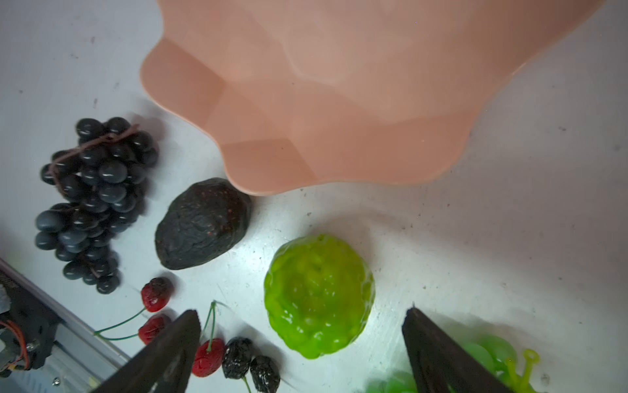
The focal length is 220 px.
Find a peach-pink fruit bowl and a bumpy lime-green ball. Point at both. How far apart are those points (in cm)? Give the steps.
Peach-pink fruit bowl: pixel (325, 90), depth ≈ 17.4 cm
Bumpy lime-green ball: pixel (319, 284), depth ≈ 12.6 cm
Offset across the image ≈ 12.5 cm
Depth offset = 17.4 - 12.6 = 4.8 cm
Total distance = √(offset across the image² + depth offset²) = √(12.5² + 4.8²) = 13.4 cm
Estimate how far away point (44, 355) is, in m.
0.27
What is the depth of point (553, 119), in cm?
14.5
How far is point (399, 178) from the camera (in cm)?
10.8
